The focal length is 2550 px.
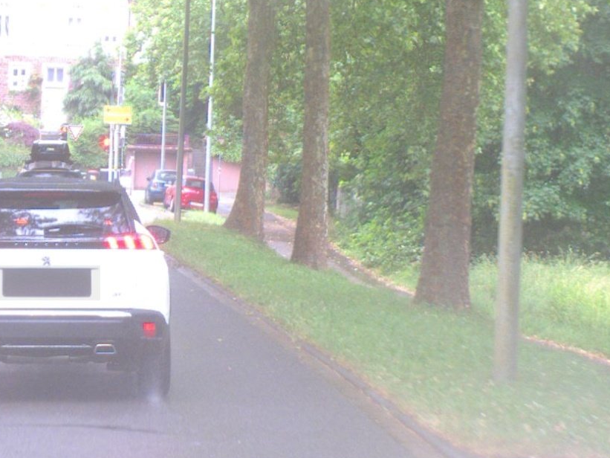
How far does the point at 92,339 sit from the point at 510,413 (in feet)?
9.81

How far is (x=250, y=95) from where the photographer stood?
6320 centimetres

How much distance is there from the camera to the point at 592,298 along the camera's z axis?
51.2 m

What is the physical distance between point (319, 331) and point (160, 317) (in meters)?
8.14

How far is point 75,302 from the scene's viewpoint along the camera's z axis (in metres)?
16.8

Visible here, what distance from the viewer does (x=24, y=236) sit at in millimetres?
16805

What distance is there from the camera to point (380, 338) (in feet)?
73.5

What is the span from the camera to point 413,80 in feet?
212

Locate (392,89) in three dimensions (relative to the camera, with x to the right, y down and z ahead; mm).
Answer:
(2230, -3515, 65107)

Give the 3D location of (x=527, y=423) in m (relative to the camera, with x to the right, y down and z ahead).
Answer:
(1.32, 1.14, 15.20)

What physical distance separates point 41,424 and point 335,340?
6.89 meters

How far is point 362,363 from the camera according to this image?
20930 mm

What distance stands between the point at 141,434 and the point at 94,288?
1004 millimetres

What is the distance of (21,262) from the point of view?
16.8 meters

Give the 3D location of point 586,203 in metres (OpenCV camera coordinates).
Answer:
(7.36, -0.67, 67.23)

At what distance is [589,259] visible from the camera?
62.3 meters

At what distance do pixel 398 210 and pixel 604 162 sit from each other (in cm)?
1099
